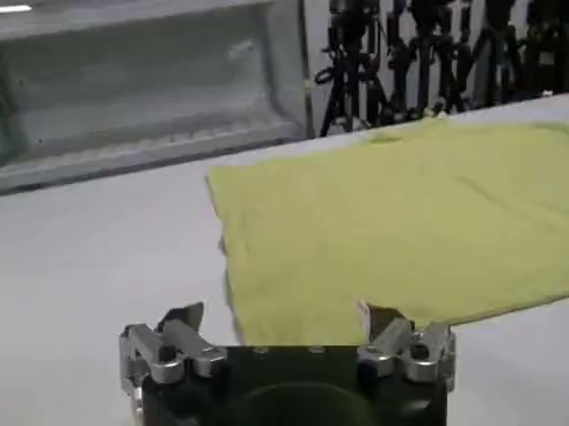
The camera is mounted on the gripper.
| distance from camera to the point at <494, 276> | 31.0 centimetres |
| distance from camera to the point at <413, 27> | 136.1 centimetres |
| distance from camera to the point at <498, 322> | 26.9 centimetres |
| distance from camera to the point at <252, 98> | 145.6 centimetres |
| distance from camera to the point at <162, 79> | 135.4 centimetres |
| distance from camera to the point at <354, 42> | 122.0 centimetres |
